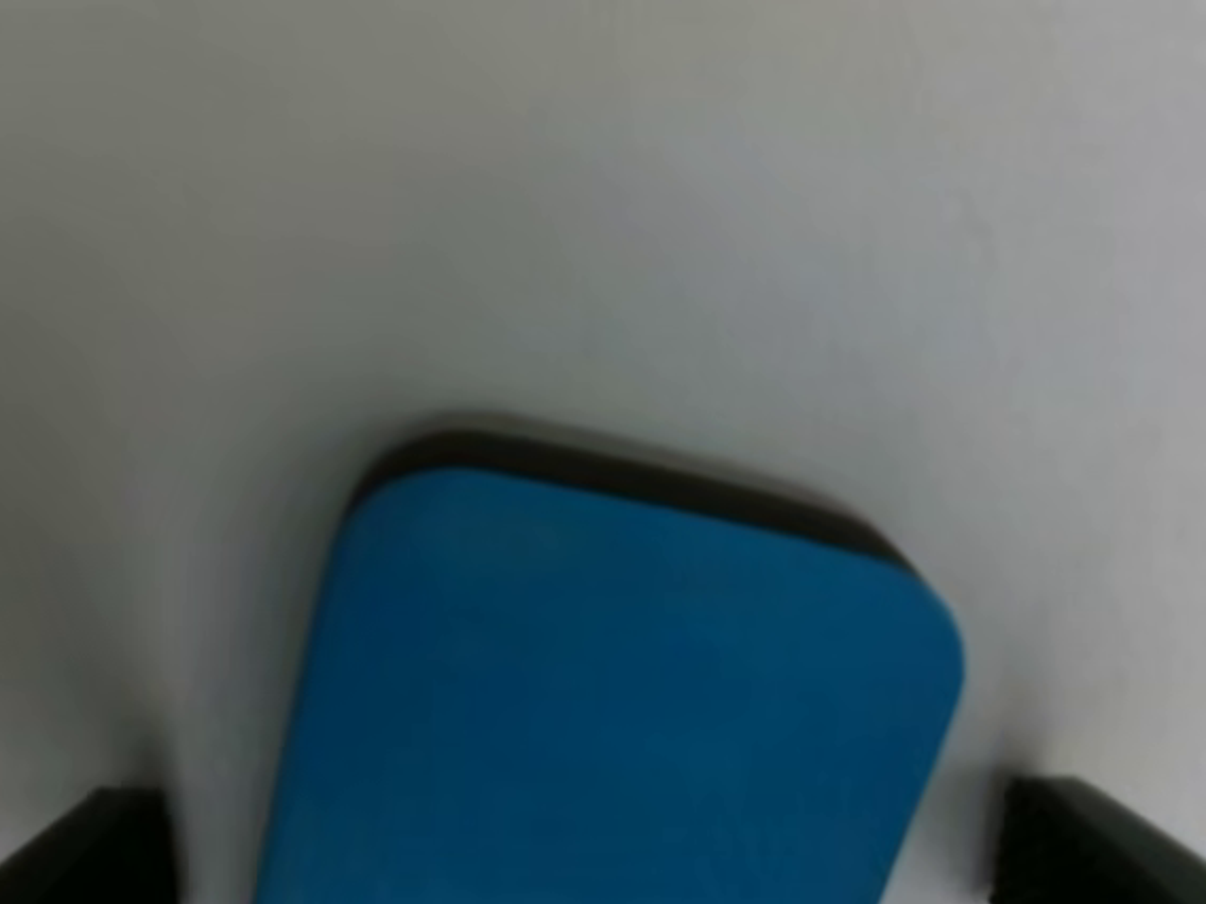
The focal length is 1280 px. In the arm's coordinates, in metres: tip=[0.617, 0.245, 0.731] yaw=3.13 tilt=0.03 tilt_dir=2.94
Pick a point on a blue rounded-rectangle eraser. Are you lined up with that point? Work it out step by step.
Blue rounded-rectangle eraser: pixel (621, 716)
Where the gripper would land: (575, 831)
Error right in the image ≈ 0.004 m
Error up in the image ≈ 0.019 m
Image right, in the arm's axes = (cos(yaw), sin(yaw)) = (cos(3.13), sin(3.13)) = (-1.000, 0.012)
Image up, in the arm's axes = (-sin(yaw), cos(yaw)) = (-0.012, -1.000)
Move = error right · image right + error up · image up = 0.004 · (-1.000, 0.012) + 0.019 · (-0.012, -1.000) = (-0.004, -0.019) m
Target = tip + move = (0.617, 0.245) + (-0.004, -0.019) = (0.613, 0.226) m
Length of the move = √((-0.004)² + (-0.019)²) = 0.019 m
Lined up (within 0.02 m)? 0.019 < 0.02, so yes
